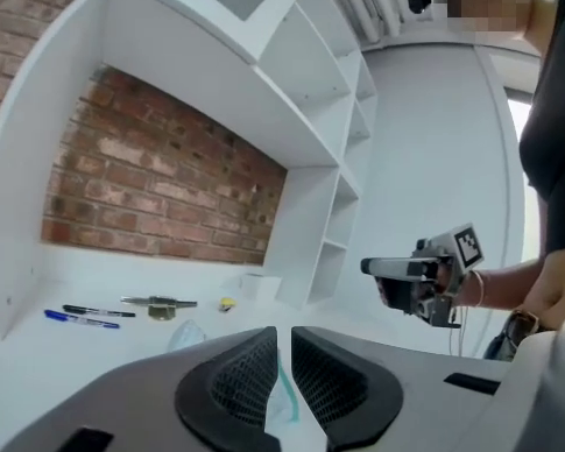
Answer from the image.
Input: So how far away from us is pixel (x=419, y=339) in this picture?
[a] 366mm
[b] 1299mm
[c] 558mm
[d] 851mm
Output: c
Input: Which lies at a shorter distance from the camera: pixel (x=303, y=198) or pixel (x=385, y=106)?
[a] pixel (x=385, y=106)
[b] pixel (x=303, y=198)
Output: b
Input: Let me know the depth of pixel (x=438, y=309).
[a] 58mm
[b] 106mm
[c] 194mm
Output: c
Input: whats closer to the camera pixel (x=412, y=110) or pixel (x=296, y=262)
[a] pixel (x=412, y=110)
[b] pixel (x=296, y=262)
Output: b
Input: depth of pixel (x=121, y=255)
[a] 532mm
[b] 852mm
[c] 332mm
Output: c
